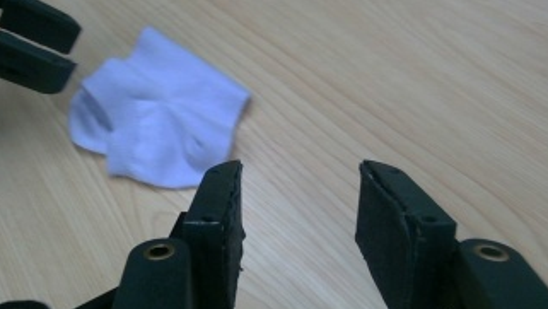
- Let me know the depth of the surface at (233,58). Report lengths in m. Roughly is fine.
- 0.26 m
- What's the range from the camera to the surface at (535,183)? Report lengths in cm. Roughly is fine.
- 19 cm
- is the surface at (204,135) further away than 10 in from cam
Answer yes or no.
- no
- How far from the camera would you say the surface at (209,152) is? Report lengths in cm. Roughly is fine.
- 21 cm
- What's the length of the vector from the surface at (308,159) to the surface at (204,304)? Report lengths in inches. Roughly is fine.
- 5 in
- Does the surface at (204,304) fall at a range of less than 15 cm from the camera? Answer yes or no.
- yes
